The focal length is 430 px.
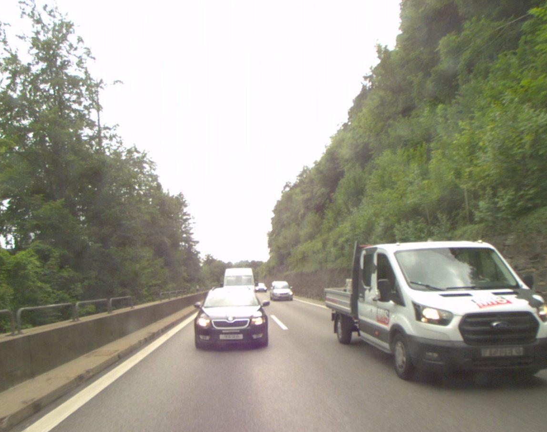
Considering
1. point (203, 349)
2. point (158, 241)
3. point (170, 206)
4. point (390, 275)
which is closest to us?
point (203, 349)

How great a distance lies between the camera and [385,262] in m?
8.84

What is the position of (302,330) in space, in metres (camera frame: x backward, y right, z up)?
(-14.06, 0.89, -3.80)

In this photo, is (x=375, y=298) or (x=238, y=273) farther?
(x=238, y=273)

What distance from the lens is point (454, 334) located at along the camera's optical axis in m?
7.15

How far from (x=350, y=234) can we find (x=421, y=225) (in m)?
9.34

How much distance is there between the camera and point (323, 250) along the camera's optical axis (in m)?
36.4

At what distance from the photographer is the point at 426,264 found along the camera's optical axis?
29.1 ft

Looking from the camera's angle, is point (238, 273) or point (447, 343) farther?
point (238, 273)

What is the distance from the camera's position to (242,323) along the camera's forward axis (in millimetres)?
10866

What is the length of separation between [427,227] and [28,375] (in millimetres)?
14672

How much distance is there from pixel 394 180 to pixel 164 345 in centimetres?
1717

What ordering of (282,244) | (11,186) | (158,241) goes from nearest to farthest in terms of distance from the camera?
1. (11,186)
2. (158,241)
3. (282,244)

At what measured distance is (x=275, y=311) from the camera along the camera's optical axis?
928 inches

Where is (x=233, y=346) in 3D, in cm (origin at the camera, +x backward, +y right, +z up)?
(-1085, -109, -341)

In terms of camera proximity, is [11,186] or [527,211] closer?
[527,211]

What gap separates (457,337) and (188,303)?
2056cm

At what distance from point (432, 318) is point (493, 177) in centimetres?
623

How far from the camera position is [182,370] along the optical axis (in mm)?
7916

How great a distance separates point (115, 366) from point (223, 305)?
170 inches

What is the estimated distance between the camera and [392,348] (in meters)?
7.37

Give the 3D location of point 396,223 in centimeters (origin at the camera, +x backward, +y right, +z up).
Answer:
(-1924, 516, -45)

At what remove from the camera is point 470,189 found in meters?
12.4
